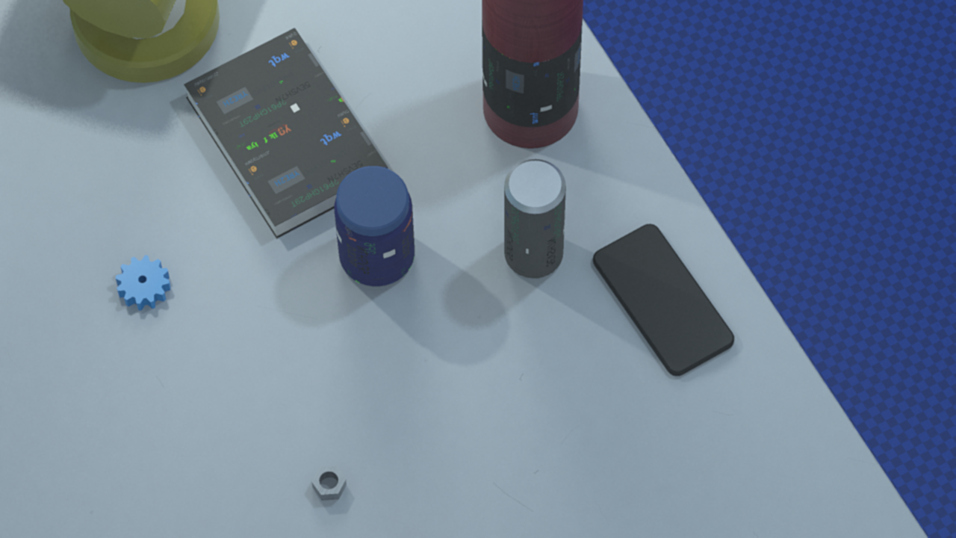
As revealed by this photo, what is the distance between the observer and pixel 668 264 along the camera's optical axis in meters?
2.78

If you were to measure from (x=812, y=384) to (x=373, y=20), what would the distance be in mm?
540

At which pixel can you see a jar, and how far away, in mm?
[374, 226], 2680 mm

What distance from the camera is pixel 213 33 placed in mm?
2878

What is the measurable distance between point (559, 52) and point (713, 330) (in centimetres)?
28.2

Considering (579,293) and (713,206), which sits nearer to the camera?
(579,293)

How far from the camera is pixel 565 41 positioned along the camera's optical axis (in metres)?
2.69

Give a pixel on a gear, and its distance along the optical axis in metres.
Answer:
(139, 289), 2.764 metres

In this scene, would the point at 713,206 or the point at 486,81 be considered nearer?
the point at 486,81

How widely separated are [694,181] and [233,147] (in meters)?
1.14

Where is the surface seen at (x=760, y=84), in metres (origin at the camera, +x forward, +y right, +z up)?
(3.909, 0.355, 0.231)

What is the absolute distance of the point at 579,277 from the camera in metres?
2.78

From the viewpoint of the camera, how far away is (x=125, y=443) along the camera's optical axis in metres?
2.71

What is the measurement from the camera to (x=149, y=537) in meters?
2.67

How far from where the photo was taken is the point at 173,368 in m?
2.75

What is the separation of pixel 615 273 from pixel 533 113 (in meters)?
0.16

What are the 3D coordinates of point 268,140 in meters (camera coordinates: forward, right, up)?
(2.818, -0.190, 0.117)

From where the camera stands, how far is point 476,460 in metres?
2.70

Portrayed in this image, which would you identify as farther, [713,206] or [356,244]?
[713,206]
